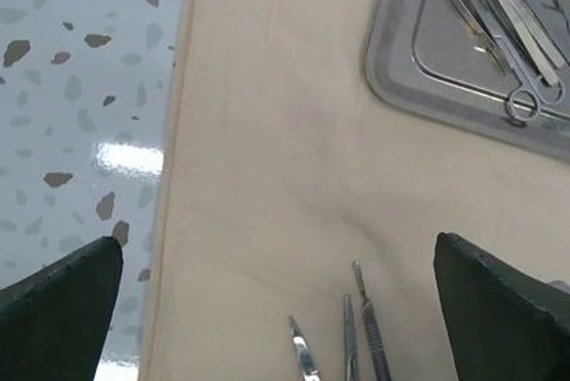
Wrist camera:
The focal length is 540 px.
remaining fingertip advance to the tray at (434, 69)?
About 258 mm.
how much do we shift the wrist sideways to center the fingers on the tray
Right: 112 mm.
